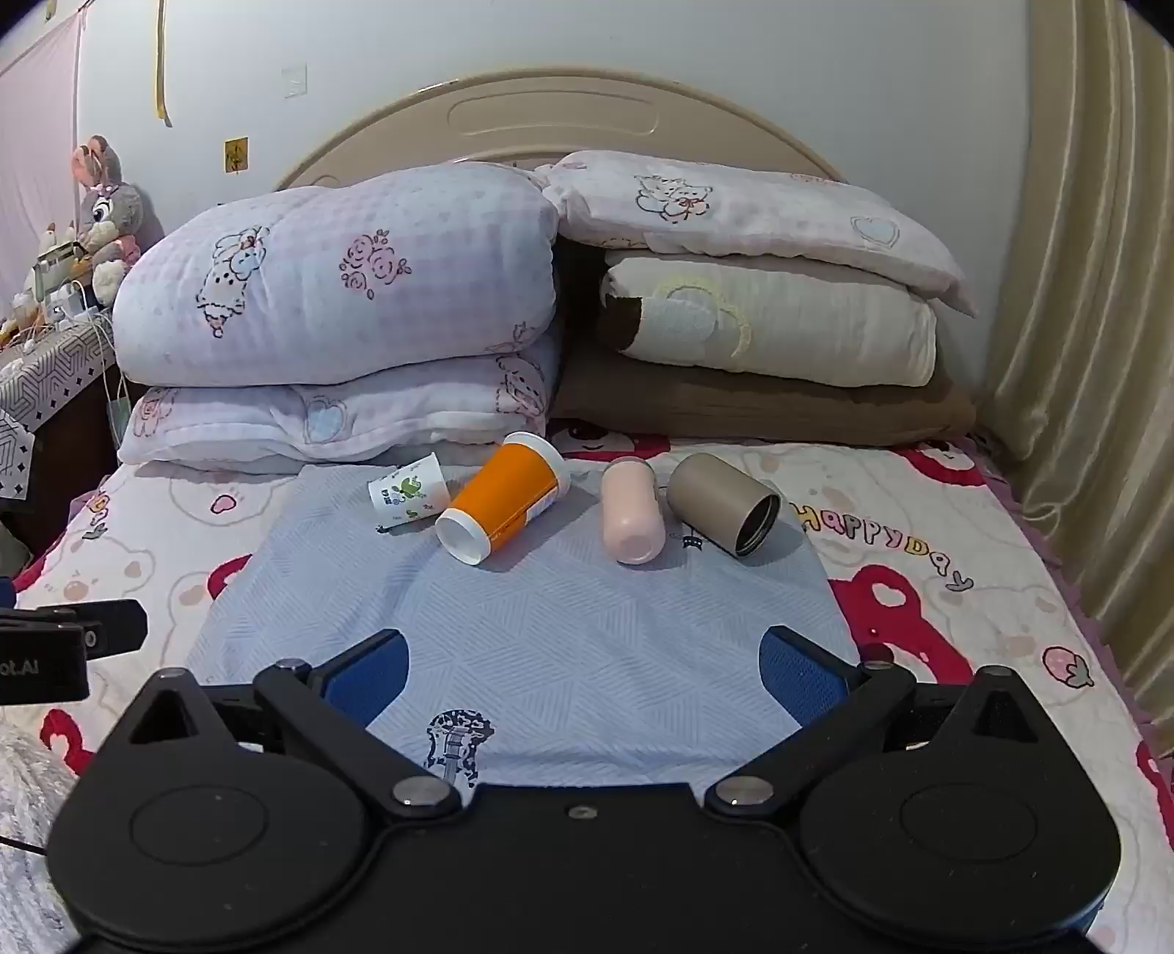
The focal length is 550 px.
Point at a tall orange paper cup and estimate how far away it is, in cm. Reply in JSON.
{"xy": [523, 478], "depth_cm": 54.1}
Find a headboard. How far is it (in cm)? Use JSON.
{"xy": [523, 117], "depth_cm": 83.0}
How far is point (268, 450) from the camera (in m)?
0.636
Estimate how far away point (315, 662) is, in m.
0.417
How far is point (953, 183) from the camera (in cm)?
82.9
